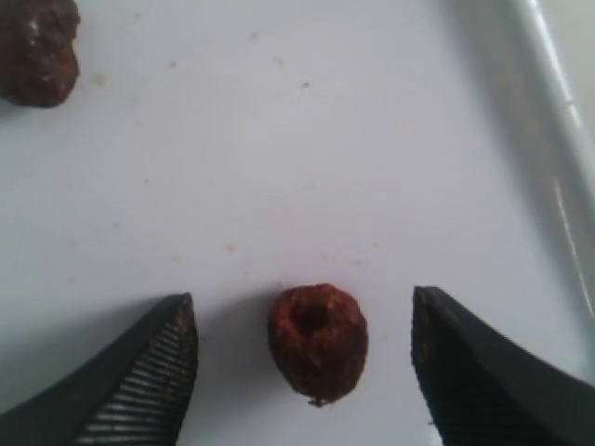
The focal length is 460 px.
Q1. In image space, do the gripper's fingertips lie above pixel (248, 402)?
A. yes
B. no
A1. A

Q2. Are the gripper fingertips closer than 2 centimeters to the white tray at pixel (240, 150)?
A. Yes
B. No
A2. B

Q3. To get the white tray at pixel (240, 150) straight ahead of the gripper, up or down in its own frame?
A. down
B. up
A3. B

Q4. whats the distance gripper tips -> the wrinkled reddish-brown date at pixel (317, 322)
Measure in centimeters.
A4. 1.1 centimeters

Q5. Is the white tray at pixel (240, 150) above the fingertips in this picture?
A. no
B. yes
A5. B

